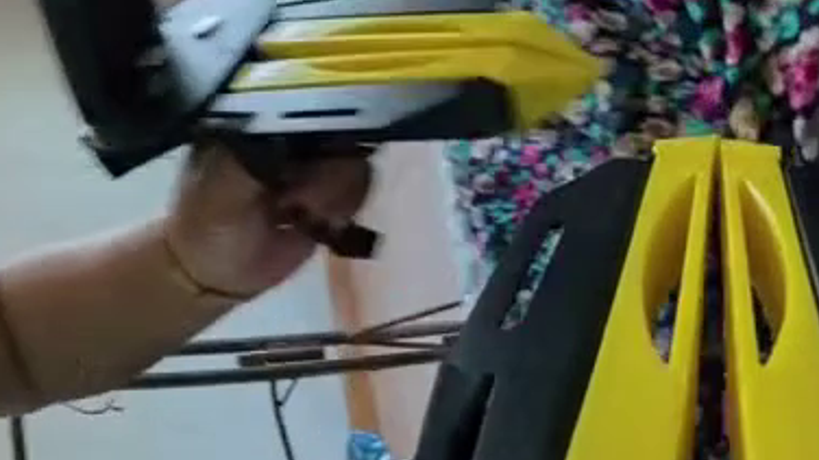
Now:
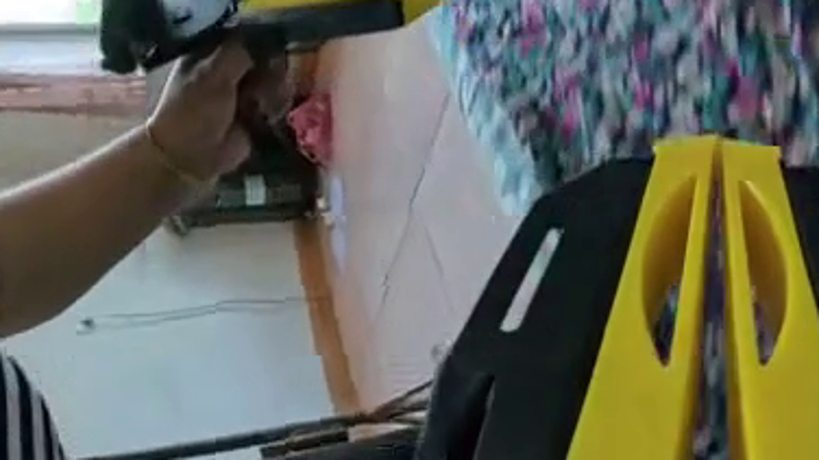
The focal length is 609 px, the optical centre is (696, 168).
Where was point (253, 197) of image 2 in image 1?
hidden
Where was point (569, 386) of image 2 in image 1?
on the gripper
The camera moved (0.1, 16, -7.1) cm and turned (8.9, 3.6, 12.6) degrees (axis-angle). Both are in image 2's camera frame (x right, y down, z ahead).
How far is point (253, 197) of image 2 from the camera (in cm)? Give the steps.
Same point in image 1: hidden, so can't triangulate
Depth ≈ 260.7 cm
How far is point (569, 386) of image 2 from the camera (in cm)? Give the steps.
Same point in image 1: it moves with the camera, so can't triangulate
Depth ≈ 7.2 cm
